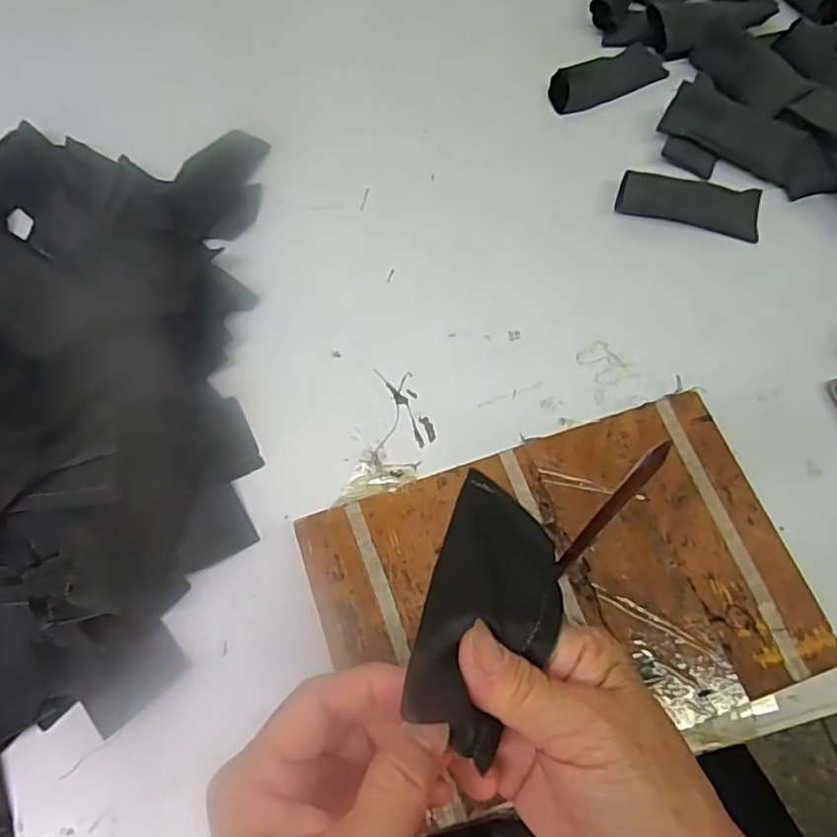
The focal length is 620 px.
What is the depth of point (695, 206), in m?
0.459
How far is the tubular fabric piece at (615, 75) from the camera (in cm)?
51.8
